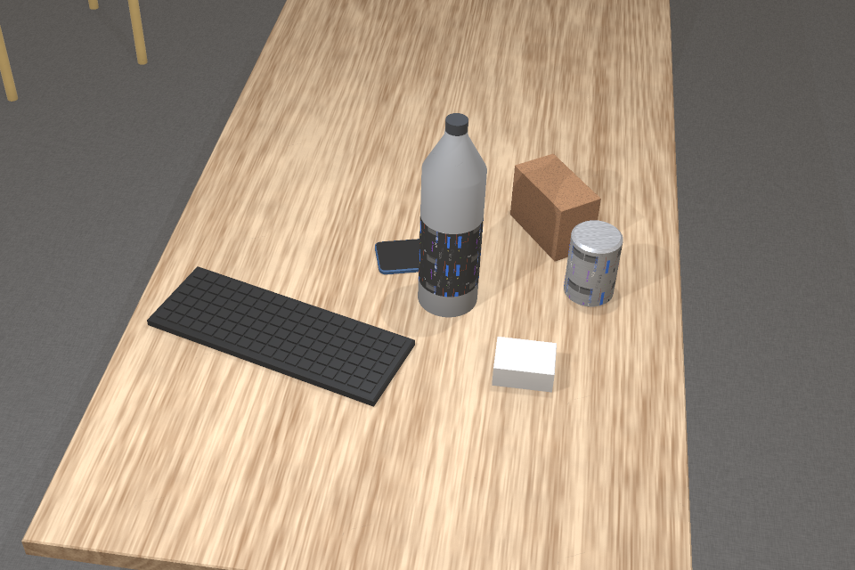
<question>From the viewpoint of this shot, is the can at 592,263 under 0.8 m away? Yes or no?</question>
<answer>no</answer>
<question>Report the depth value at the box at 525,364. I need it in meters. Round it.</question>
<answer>1.5 m</answer>
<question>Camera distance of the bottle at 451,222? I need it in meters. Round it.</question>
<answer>1.5 m</answer>
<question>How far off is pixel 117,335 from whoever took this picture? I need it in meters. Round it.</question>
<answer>2.5 m</answer>
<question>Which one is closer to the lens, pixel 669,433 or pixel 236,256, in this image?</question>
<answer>pixel 669,433</answer>
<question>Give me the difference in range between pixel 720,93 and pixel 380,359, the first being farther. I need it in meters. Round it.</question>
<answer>1.7 m</answer>
